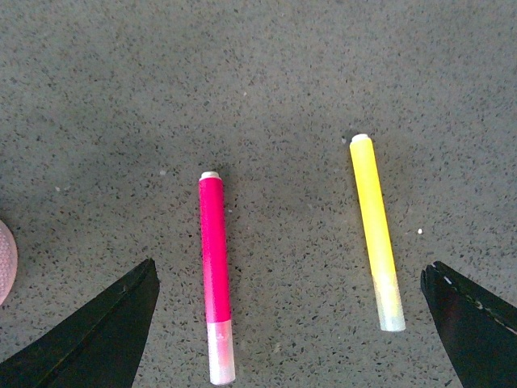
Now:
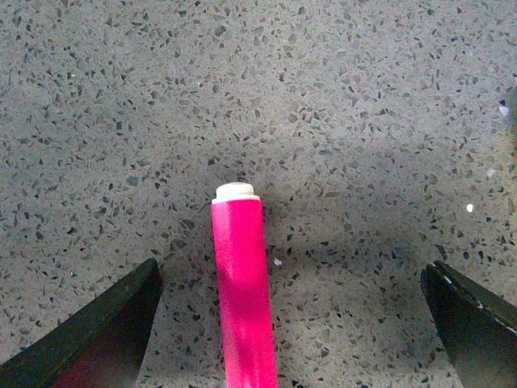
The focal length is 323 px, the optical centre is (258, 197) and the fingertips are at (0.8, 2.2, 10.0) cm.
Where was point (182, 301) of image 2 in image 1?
[184, 228]
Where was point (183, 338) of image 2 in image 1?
[183, 245]
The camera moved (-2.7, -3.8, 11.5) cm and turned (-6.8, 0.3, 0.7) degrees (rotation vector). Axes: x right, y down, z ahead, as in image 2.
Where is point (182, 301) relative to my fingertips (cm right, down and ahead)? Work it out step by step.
In image 1: (184, 228)
Lens distortion: small
Without the rotation = (184, 228) rotated by (6.8, -0.3, -0.7) degrees = (183, 190)
Disparity in y = 190 - 301 = -111 px
Pixels from centre = 190 - 197 = -7 px
Depth = (focal length * move down - pixels from centre * move ahead) / disparity = (323 * (-3.8) - (-7) * 11.5) / (-111) = (-1227.4 - (-80.5)) / (-111) = -1146.9 / (-111) = 10.3 cm
Right of the camera = (x - centre x) * depth / focal length = (182 - 258) * 10.3 / 323 = -2.4 cm
Down from the camera = (y - centre y) * depth / focal length = (301 - 197) * 10.3 / 323 = 3.3 cm
From the fingertips = (right, down, depth) - fingertips = (-2.4, 3.3, 10.3) - (0.8, 2.2, 10.0) = (-3.2, 1.1, 0.3) cm
Between the fingers? maybe
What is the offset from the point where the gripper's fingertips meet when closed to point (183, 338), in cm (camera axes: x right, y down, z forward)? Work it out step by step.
In image 1: (183, 245)
Lens distortion: small
Without the rotation = (183, 245) rotated by (6.8, -0.3, -0.7) degrees = (182, 207)
Disparity in y = 207 - 338 = -131 px
Pixels from centre = 207 - 197 = 10 px
Depth = (focal length * move down - pixels from centre * move ahead) / disparity = (323 * (-3.8) - 10 * 11.5) / (-131) = (-1227.4 - 115) / (-131) = -1342.4 / (-131) = 10.2 cm
Right of the camera = (x - centre x) * depth / focal length = (183 - 258) * 10.2 / 323 = -2.4 cm
Down from the camera = (y - centre y) * depth / focal length = (338 - 197) * 10.2 / 323 = 4.5 cm
From the fingertips = (right, down, depth) - fingertips = (-2.4, 4.5, 10.2) - (0.8, 2.2, 10.0) = (-3.2, 2.3, 0.2) cm
Between the fingers? no
